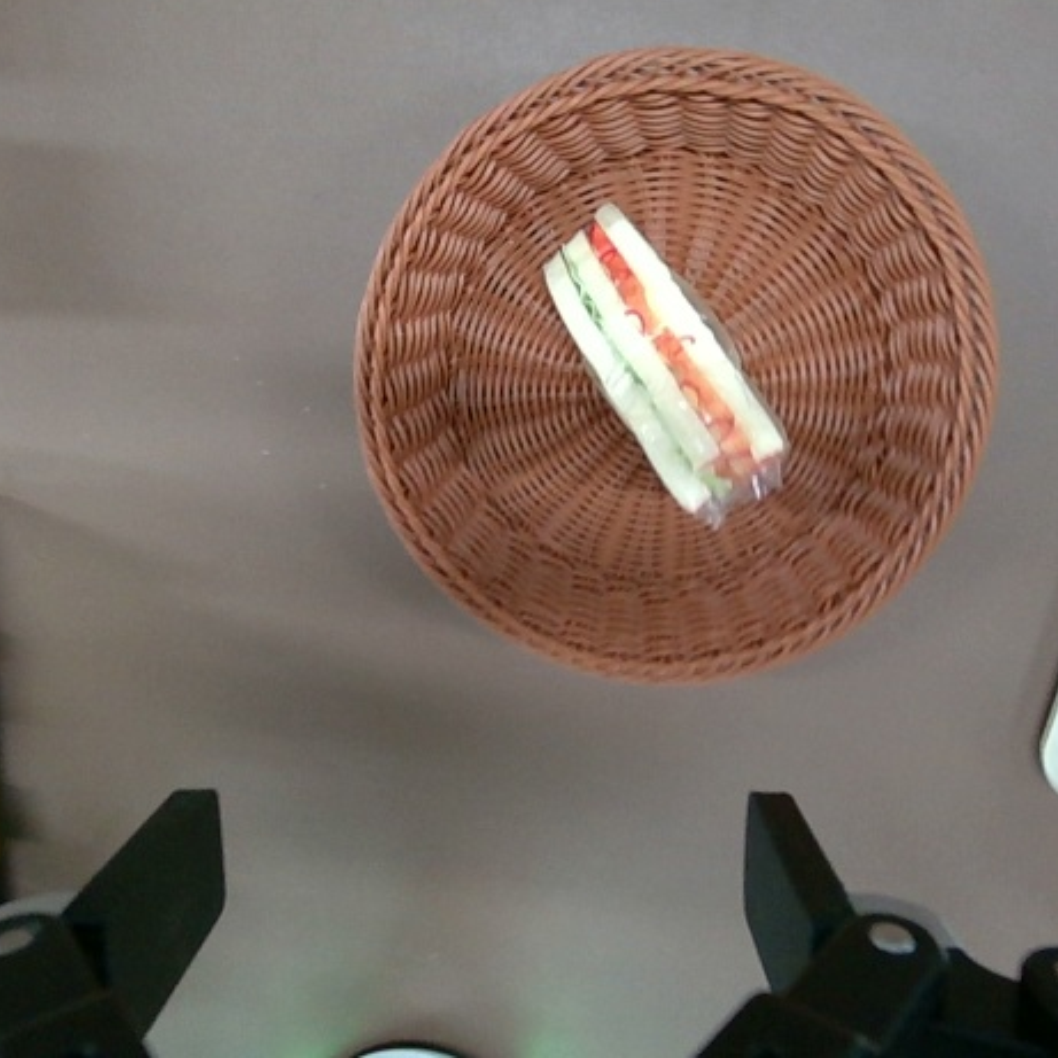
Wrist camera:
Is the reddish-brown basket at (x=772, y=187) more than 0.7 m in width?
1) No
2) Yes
1) No
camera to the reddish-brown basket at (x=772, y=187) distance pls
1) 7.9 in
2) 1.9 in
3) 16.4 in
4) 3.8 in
3) 16.4 in
